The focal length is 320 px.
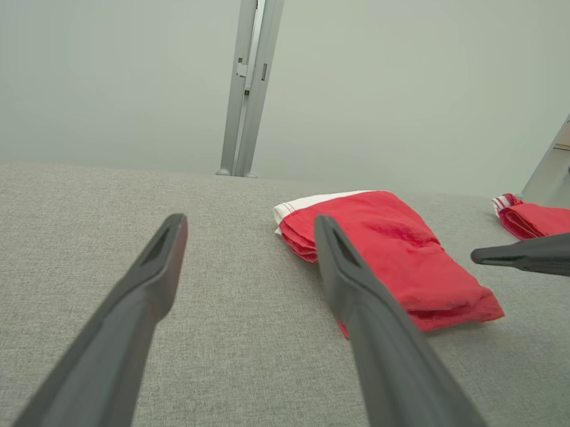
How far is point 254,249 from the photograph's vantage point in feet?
1.038

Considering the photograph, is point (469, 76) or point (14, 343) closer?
point (14, 343)

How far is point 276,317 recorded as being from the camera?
0.253 meters

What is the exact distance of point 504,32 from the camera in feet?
2.653

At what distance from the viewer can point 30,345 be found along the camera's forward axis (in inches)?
7.20

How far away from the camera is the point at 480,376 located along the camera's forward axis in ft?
0.861

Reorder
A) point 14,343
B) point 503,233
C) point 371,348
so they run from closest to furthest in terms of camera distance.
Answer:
1. point 371,348
2. point 14,343
3. point 503,233

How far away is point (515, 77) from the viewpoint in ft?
2.910

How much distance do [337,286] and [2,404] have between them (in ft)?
0.671

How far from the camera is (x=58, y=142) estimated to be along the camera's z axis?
64.5 centimetres

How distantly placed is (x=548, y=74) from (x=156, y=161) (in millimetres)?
1063

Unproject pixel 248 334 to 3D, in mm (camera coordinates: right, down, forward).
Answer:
(-27, 90, 234)

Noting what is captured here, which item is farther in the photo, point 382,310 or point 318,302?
point 318,302

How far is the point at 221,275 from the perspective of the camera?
10.87 inches

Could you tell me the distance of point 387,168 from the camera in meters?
0.930

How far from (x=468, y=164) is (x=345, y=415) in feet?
3.218

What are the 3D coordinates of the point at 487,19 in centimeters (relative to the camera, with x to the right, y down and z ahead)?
(47.0, -45.4, 77.5)

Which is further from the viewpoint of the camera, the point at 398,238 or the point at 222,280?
the point at 398,238

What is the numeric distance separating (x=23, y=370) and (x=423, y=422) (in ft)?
0.731

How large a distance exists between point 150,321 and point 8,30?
76.0 centimetres

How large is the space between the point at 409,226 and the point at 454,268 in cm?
5.6

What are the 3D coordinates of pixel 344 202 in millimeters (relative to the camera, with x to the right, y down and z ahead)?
(62, -12, 346)

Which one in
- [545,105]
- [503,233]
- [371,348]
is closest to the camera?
[371,348]
